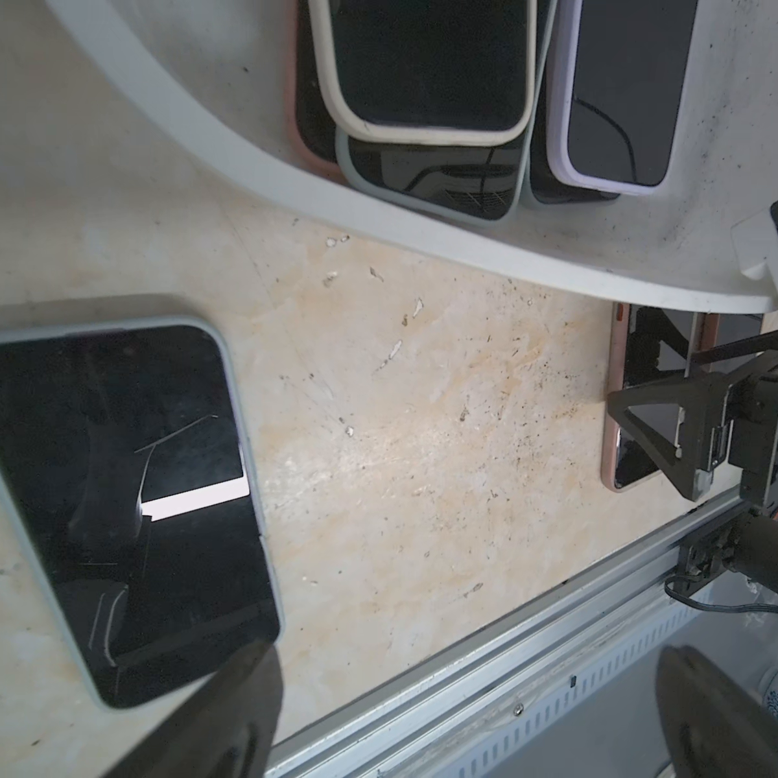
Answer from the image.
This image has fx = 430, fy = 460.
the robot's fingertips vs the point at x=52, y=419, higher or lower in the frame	lower
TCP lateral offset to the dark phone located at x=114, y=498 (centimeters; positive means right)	-12.2
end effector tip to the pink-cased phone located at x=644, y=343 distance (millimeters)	250
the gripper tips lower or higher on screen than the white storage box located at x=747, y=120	lower
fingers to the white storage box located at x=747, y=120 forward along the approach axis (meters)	0.255
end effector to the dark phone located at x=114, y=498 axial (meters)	0.063
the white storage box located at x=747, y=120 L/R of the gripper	right
